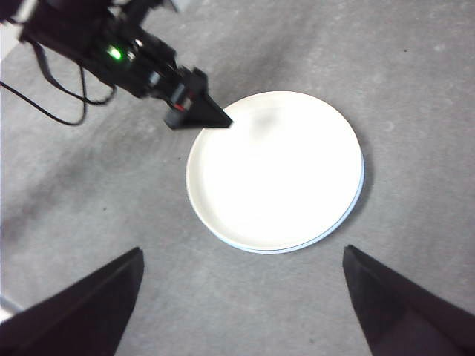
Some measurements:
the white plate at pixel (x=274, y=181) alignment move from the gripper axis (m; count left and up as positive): -0.038, -0.080
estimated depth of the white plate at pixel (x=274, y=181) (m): 0.406
